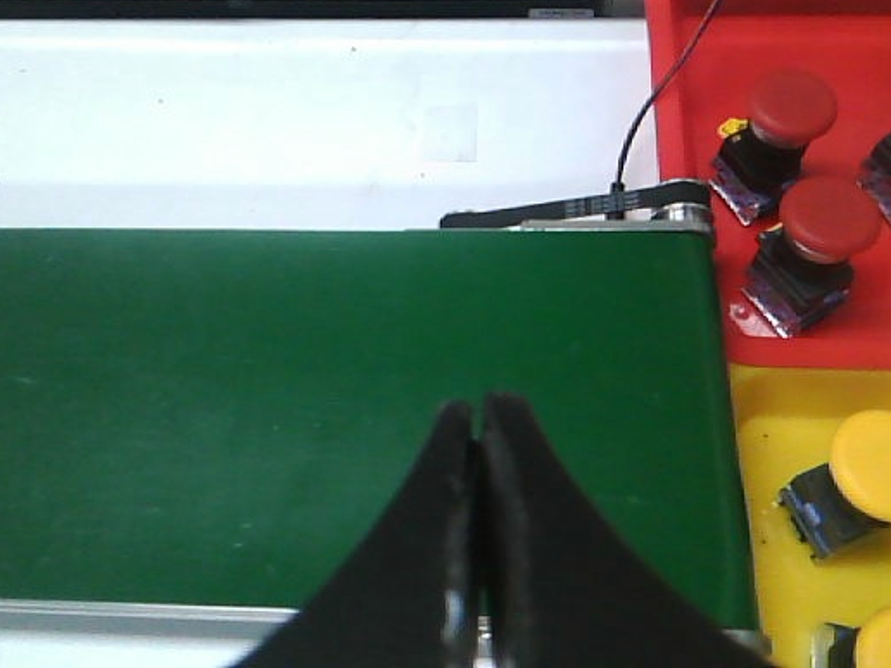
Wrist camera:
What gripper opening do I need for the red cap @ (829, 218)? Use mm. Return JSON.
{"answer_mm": 34}
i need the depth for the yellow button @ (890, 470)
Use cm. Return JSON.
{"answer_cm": 27.6}
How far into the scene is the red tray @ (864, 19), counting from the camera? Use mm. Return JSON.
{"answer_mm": 482}
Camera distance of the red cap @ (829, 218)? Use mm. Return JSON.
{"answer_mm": 326}
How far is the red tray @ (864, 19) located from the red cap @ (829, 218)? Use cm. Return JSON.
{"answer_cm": 21.1}
